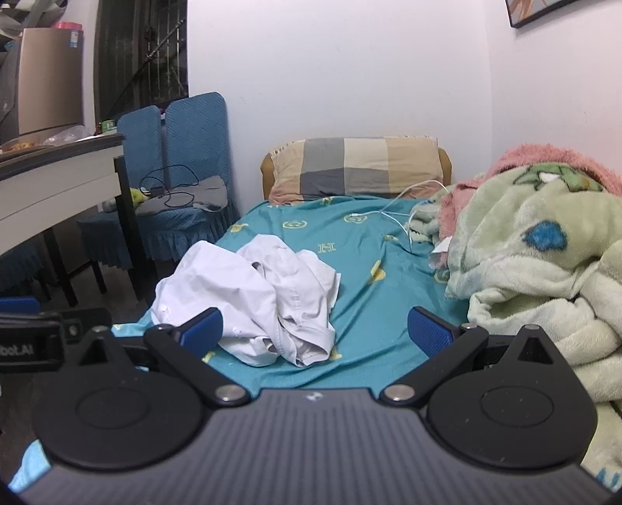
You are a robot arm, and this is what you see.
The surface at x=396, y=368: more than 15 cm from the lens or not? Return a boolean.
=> True
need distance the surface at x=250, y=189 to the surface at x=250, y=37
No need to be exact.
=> 79 cm
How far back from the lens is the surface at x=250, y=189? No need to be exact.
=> 143 cm
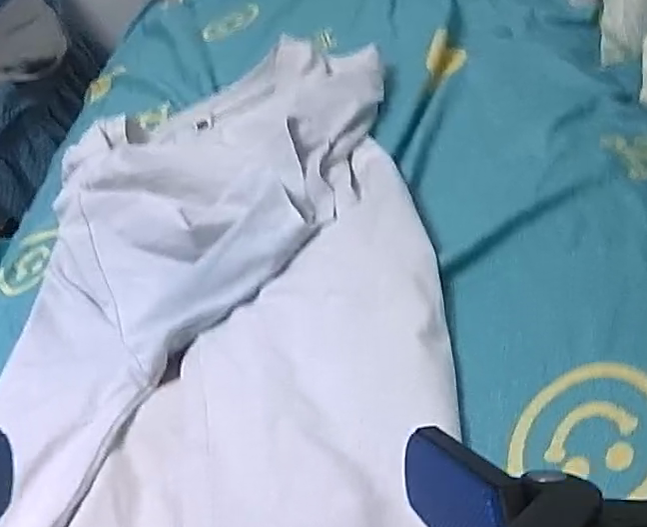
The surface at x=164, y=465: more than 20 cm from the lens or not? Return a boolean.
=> True
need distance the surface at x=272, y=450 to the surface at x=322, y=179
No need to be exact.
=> 18 cm
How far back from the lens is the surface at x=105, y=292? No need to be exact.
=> 43 cm
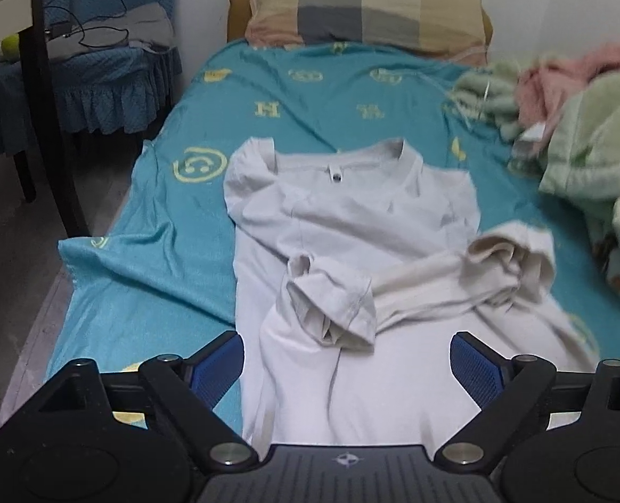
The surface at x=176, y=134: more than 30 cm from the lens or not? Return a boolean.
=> True
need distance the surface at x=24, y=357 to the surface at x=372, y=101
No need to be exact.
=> 88 cm
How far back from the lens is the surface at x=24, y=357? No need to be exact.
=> 66 cm
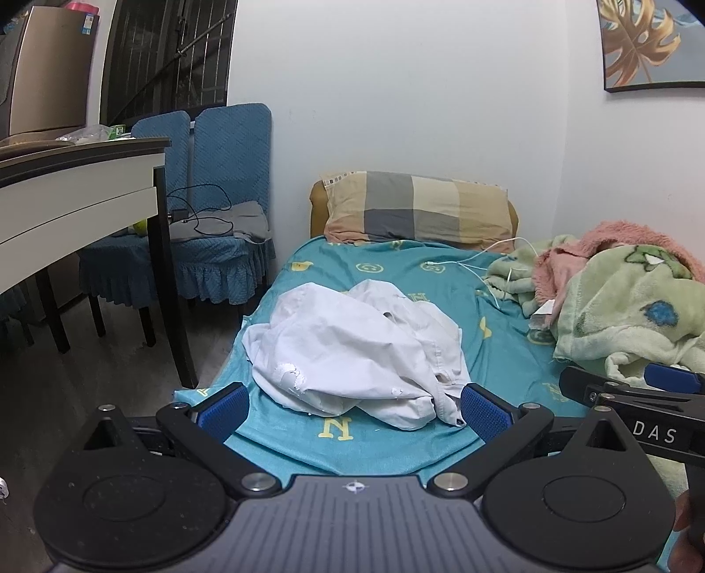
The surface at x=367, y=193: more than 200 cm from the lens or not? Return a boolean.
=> False
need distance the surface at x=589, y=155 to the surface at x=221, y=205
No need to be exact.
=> 157 cm
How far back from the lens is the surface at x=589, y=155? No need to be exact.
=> 98 cm
